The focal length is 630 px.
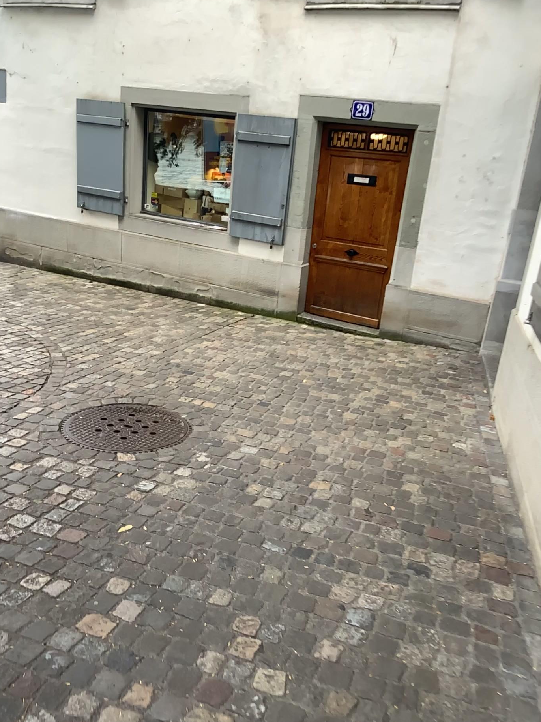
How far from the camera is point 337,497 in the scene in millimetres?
3024

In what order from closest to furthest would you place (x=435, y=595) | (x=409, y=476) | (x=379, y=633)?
(x=379, y=633) → (x=435, y=595) → (x=409, y=476)

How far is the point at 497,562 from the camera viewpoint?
258cm

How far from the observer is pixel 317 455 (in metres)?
3.48

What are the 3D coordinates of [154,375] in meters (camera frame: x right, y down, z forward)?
(-0.83, 0.11, 4.53)

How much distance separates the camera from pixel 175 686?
1.79 m

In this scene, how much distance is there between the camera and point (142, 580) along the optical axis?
227 cm

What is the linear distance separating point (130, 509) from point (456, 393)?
9.55ft

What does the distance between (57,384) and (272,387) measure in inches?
58.0

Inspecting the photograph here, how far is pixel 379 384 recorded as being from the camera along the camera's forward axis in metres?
4.80

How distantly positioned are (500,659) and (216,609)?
928mm

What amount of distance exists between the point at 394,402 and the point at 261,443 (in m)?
1.28

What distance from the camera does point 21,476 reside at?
2.92 m

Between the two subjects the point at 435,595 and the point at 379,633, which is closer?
the point at 379,633

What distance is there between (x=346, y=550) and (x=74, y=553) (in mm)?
1067

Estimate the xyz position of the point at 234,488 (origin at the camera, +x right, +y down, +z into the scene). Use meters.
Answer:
(-0.17, 0.61, 3.03)

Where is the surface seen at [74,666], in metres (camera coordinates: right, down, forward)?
(-0.57, 0.88, 1.84)

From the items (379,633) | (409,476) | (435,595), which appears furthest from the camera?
(409,476)

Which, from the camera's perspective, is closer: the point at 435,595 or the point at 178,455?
the point at 435,595

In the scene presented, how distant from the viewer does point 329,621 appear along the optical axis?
214 centimetres

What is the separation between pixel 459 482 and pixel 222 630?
5.61 ft

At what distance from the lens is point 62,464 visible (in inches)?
121
